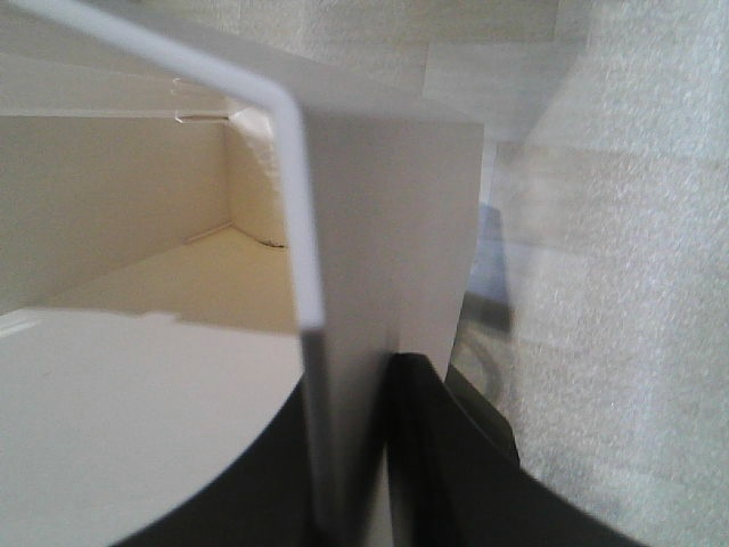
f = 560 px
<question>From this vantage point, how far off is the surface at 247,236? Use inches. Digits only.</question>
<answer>23.4</answer>
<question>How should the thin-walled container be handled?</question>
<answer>Gently, without bending its walls</answer>
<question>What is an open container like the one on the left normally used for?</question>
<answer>Holding or storing things</answer>
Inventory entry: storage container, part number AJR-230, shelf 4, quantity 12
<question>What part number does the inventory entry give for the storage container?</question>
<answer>The part number is AJR-230.</answer>
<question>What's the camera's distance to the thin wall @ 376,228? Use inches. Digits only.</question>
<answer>4.6</answer>
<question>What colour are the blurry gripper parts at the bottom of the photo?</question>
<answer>The gripper parts at the bottom are black.</answer>
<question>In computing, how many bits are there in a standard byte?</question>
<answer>Eight bits</answer>
